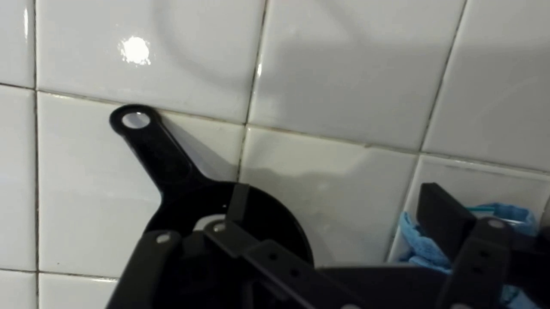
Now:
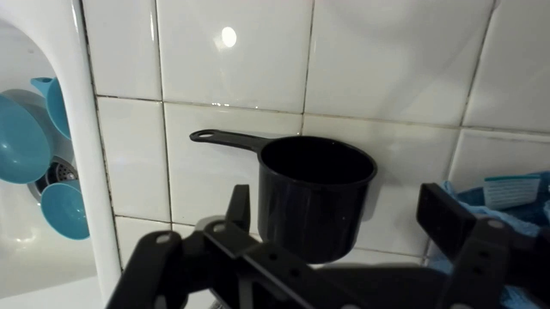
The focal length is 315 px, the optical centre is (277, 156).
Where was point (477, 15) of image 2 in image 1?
[444, 31]
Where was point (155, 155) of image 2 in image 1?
[17, 170]
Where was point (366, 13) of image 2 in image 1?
[331, 8]
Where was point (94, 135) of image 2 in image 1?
out of view
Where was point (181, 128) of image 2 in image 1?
[63, 131]
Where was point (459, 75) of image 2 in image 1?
[422, 95]
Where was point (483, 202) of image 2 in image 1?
hidden
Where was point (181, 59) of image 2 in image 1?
[72, 31]
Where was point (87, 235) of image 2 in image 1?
out of view
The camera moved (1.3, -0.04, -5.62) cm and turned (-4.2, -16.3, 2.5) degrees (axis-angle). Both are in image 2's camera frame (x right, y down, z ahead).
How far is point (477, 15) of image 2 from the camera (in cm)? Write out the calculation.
In image 1: (444, 31)
Lens distortion: small
Without the rotation = (444, 31) rotated by (4.2, 16.3, -2.5) degrees = (586, -42)
Parallax in x = 586 - 477 = 109 px
Pixels from centre = 586 - 277 = 309 px
Depth = (focal length · move right - pixels from centre · move ahead) / parallax = (315 · 1.3 - 309 · (-5.62)) / 109 = (409.5 - (-1736.58)) / 109 = 2146.08 / 109 = 19.7 cm
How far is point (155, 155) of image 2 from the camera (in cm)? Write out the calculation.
In image 1: (17, 170)
Lens distortion: small
Without the rotation = (17, 170) rotated by (4.2, 16.3, -2.5) degrees = (142, 154)
Parallax in x = 142 - 155 = -13 px
Pixels from centre = 142 - 277 = -135 px
Depth = (focal length · move right - pixels from centre · move ahead) / parallax = (315 · 1.3 - (-135) · (-5.62)) / (-13) = (409.5 - 758.7) / (-13) = -349.2 / (-13) = 26.9 cm
